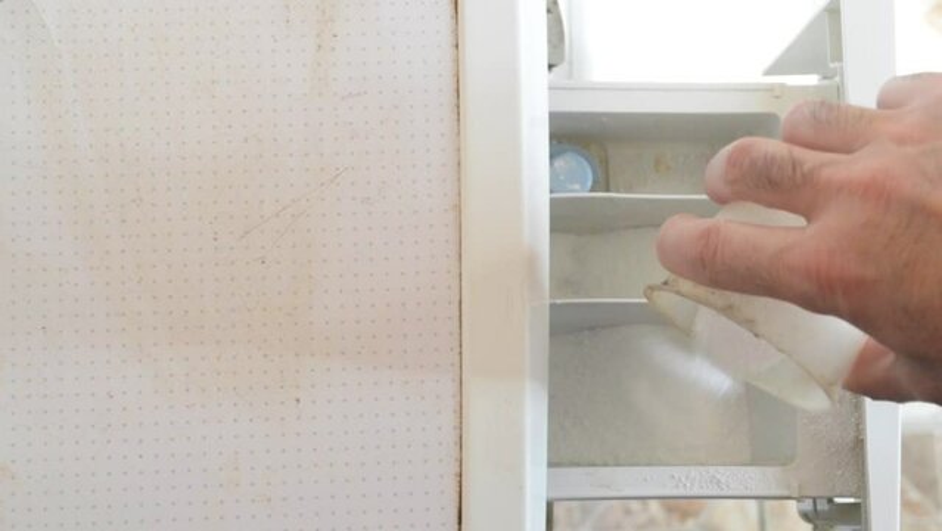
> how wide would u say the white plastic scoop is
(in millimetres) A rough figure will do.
Roughly 75 mm.
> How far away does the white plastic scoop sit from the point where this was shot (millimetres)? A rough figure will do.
Roughly 495 mm.
